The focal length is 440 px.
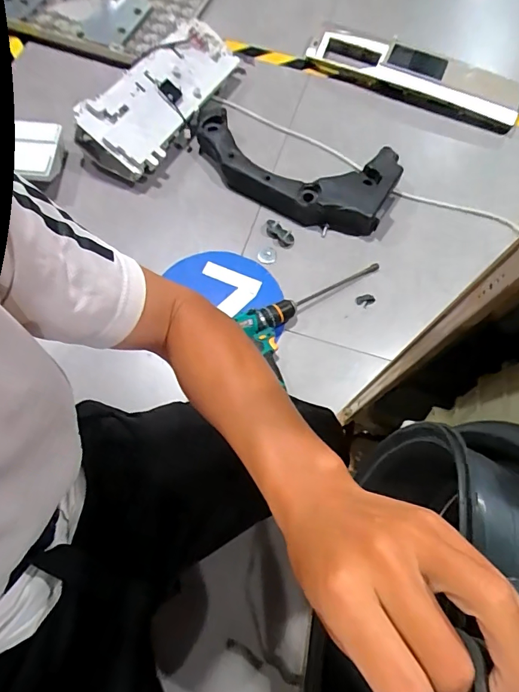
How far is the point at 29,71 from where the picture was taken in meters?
1.145

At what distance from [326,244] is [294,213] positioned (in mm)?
103

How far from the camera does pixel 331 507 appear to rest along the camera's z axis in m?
0.231

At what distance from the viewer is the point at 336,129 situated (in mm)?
1210

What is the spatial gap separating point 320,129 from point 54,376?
3.599 feet

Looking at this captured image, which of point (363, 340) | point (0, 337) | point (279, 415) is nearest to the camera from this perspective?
point (0, 337)

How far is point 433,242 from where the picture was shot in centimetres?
97.1

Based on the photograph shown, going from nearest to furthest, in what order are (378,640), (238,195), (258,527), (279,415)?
1. (378,640)
2. (279,415)
3. (258,527)
4. (238,195)

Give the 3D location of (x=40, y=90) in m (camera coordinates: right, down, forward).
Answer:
(-0.577, -0.673, 1.160)

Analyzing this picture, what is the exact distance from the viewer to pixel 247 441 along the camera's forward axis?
0.295 metres

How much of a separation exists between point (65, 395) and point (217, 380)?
0.399ft

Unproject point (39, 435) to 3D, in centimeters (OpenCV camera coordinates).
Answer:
(-16.0, 6.5, 32.0)

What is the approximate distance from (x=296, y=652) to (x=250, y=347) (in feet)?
2.065

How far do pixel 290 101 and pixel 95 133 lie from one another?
1.743 ft

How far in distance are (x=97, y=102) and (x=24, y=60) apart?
0.417 meters

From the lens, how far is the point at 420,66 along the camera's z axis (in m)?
1.125

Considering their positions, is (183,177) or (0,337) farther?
(183,177)

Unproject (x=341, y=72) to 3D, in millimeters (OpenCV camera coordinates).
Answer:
(214, -718, 1156)

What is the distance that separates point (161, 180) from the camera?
1031 mm

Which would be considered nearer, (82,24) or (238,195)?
(238,195)

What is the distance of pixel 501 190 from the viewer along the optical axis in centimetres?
118.2

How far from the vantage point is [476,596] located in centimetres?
17.0
